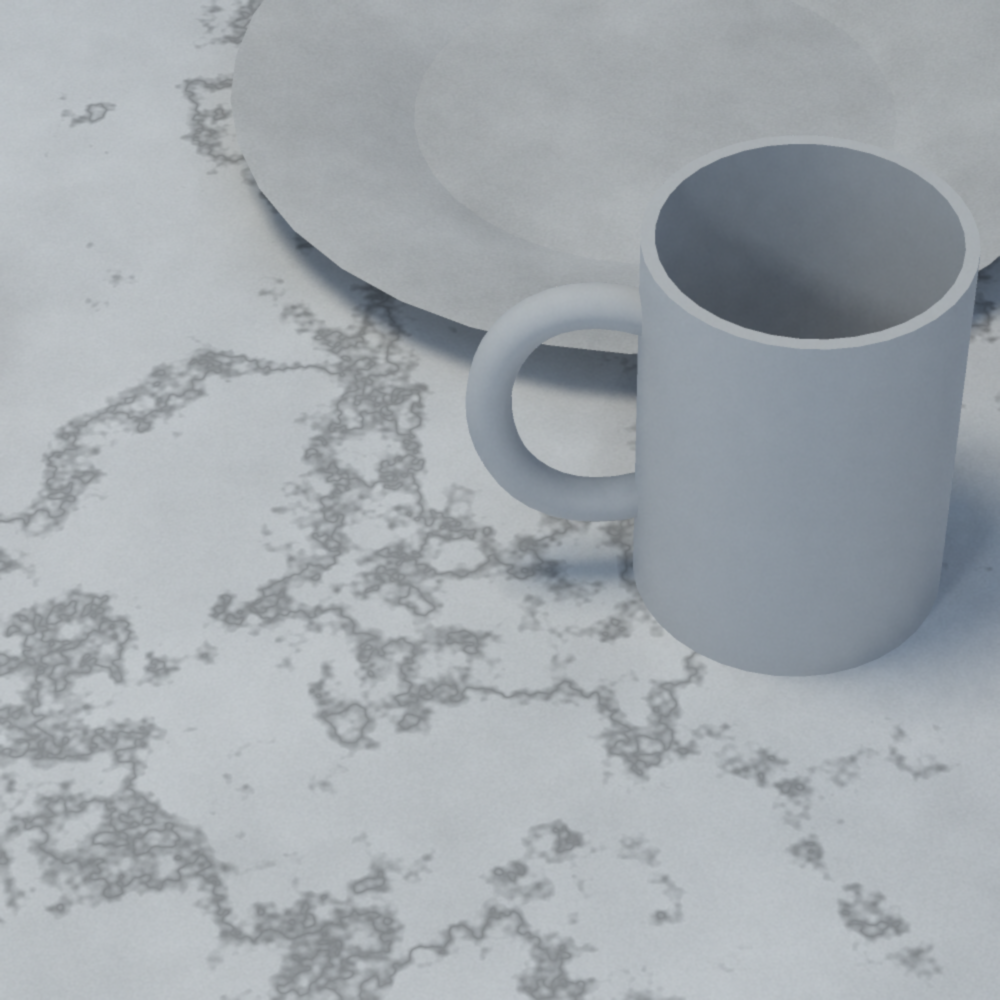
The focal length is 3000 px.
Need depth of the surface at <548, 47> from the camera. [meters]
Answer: 0.817
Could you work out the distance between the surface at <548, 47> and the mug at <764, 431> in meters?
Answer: 0.241
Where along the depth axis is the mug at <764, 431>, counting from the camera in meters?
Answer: 0.605
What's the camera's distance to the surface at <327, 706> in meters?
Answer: 0.649
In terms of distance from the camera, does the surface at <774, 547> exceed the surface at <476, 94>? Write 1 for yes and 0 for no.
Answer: 0
